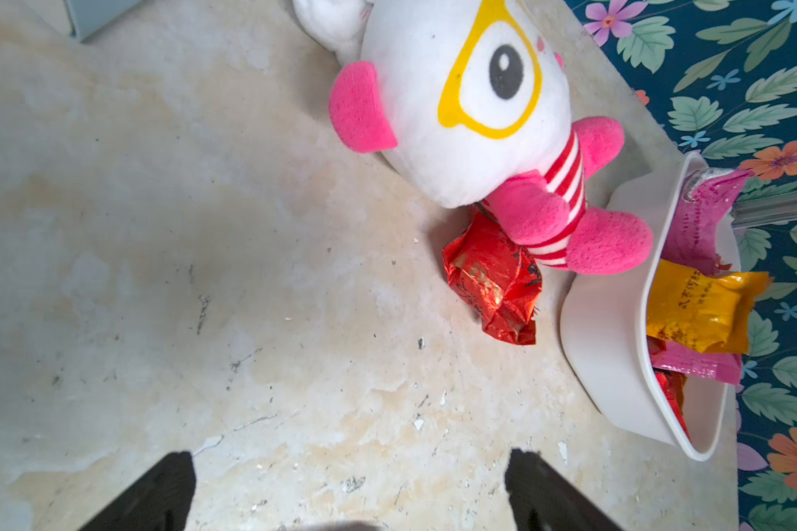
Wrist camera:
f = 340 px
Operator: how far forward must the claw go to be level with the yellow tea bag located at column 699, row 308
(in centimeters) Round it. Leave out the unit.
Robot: 13
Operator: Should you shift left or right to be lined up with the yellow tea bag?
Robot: right
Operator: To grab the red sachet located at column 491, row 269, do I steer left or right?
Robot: right
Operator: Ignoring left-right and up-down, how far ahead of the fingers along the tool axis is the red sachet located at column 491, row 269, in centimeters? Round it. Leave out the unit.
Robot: 13
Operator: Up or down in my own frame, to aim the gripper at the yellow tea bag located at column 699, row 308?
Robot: down
